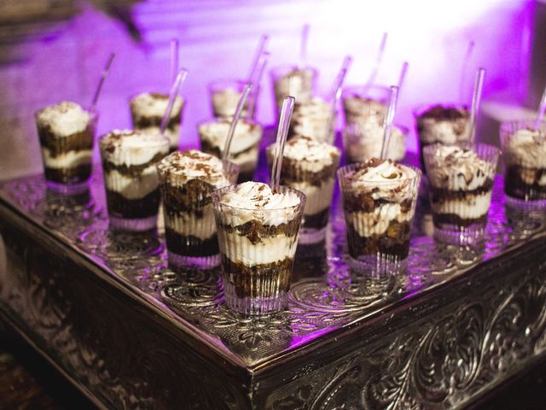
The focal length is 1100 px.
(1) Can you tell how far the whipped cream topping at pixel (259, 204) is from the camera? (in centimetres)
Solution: Roughly 57 cm.
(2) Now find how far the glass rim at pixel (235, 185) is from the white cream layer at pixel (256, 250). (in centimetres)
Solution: Roughly 5 cm.
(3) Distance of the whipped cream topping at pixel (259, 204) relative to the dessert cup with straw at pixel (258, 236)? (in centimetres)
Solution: Roughly 2 cm.
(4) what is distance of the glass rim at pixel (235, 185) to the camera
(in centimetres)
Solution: Roughly 59 cm.
